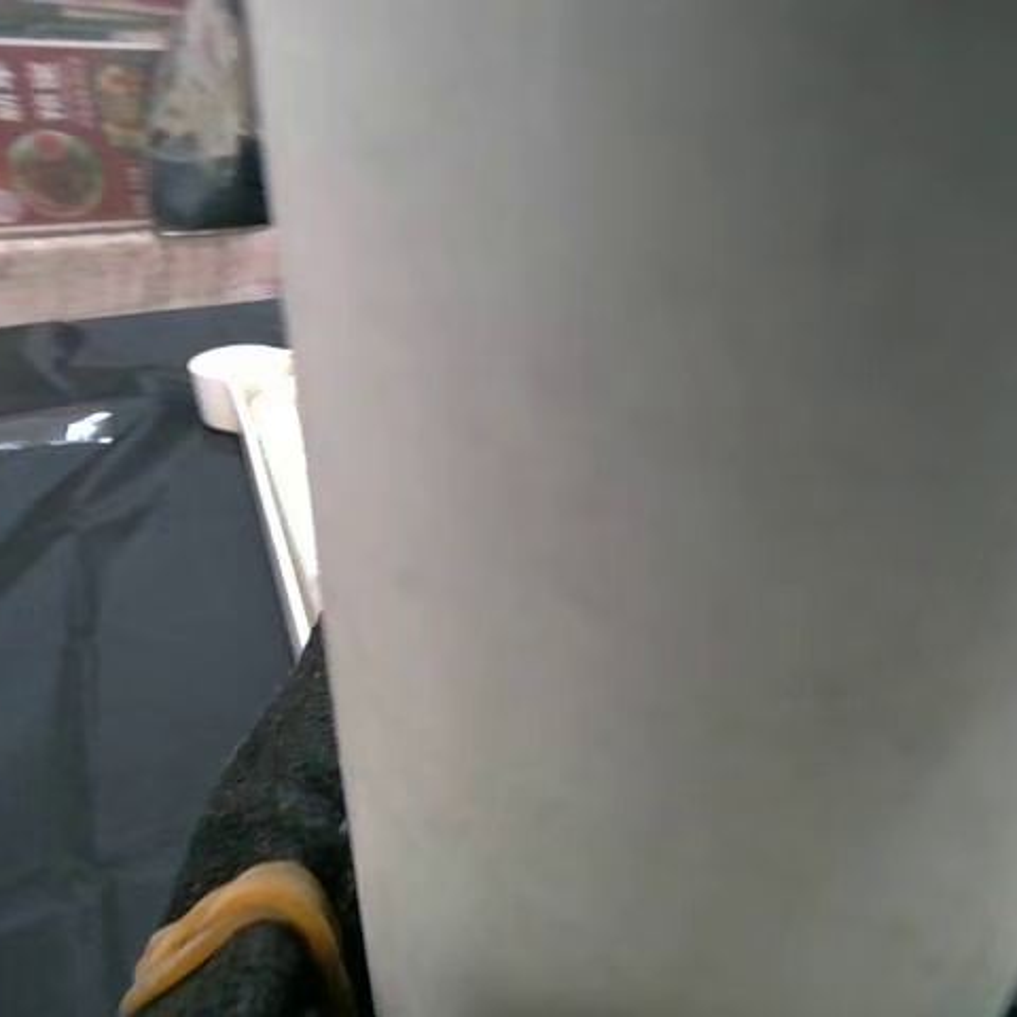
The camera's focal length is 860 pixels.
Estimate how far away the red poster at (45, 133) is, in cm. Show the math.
Actual size: about 19.1 cm
Opposite edges: (45, 43), (45, 229)
Size in the image = 229 - 43 = 186 px
Depth = focal length * actual size / size in the image = 860 * 19.1 / 186 = 88.3 cm
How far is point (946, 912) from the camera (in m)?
0.056
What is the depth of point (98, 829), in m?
0.269
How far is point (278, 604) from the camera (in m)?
0.369
